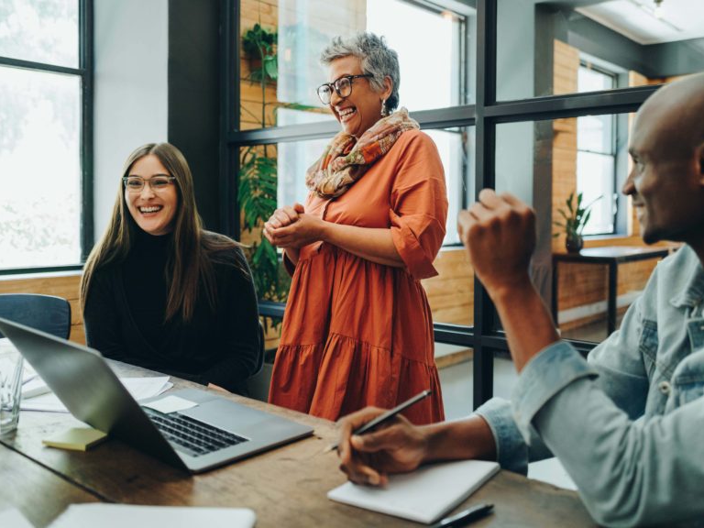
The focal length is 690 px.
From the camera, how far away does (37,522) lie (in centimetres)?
90

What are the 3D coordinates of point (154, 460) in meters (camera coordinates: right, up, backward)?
(-0.31, -0.31, -1.10)

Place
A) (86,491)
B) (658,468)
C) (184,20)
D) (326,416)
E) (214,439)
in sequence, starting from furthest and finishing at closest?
(184,20) > (326,416) > (214,439) > (86,491) > (658,468)

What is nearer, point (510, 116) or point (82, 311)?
point (82, 311)

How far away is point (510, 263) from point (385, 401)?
110 centimetres

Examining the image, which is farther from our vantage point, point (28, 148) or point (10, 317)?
point (28, 148)

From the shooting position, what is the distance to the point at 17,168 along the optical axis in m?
3.77

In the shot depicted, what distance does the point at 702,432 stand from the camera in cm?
74

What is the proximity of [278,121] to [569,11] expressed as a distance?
1.72 meters

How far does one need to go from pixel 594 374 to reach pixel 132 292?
1602 millimetres

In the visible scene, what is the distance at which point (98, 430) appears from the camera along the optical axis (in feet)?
4.00

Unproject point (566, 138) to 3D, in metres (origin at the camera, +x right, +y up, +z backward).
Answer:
(0.81, 0.47, -2.57)

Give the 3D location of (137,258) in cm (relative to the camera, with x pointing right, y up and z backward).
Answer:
(-66, 2, -215)

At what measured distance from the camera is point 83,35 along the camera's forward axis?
13.1 feet

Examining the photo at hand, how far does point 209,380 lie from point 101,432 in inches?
28.3

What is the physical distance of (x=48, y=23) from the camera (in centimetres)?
386

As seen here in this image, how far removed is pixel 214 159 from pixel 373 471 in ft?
10.2

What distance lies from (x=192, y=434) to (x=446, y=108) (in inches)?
76.5

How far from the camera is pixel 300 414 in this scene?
1329mm

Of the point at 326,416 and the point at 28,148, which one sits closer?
the point at 326,416

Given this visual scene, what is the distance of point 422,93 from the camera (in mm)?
2971

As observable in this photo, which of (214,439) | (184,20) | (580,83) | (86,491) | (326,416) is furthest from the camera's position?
(184,20)

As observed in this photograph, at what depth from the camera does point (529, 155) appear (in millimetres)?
2632
